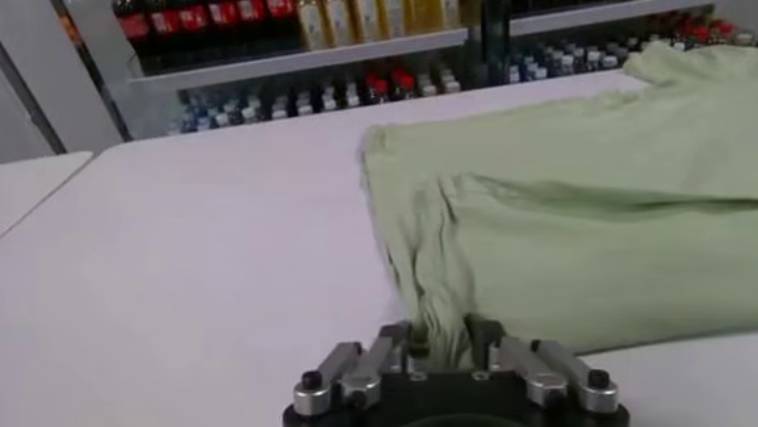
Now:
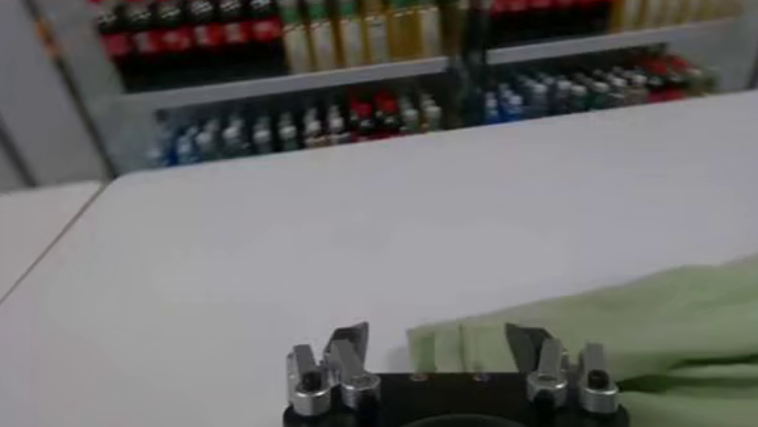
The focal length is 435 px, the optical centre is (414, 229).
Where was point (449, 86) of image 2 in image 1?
[470, 60]
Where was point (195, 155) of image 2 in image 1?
hidden
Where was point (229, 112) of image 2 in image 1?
[248, 93]
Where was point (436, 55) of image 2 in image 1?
[456, 27]
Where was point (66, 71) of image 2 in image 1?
[86, 53]
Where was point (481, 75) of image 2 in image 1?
[504, 48]
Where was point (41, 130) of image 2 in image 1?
[77, 117]
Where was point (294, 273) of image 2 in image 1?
[265, 239]
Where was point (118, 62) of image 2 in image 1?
[136, 44]
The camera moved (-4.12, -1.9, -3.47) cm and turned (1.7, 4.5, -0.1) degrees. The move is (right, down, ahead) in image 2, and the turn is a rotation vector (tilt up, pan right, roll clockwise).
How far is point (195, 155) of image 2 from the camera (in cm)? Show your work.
In image 1: hidden, so can't triangulate
Estimated depth ≈ 120.2 cm
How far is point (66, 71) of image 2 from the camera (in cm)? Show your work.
In image 1: (86, 53)
Lens distortion: small
Without the rotation = (86, 53) rotated by (-1.7, -4.5, 0.1) degrees = (34, 56)
Parallax in x = 34 − 66 = -32 px
Pixels from centre = 34 − 414 = -380 px
Depth = (focal length × move right − pixels from centre × move ahead) / parallax = (435 × (-4.12) − (-380) × (-3.47)) / (-32) = (-1792.2 − 1318.6) / (-32) = -3110.8 / (-32) = 97.2 cm
